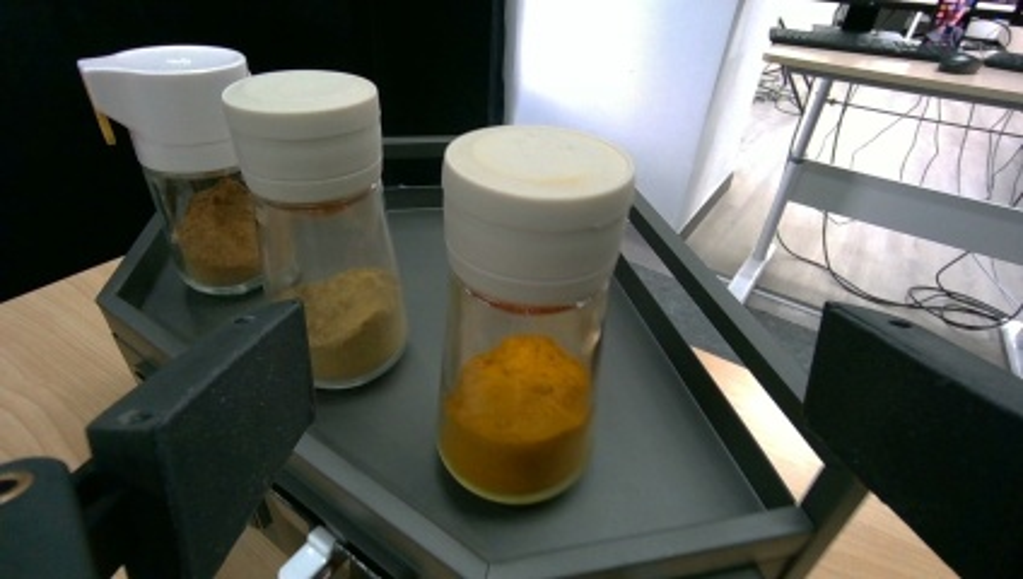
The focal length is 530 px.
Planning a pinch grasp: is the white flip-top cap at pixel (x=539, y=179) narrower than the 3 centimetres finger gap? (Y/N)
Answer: N.
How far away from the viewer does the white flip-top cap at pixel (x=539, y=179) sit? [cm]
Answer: 13.2
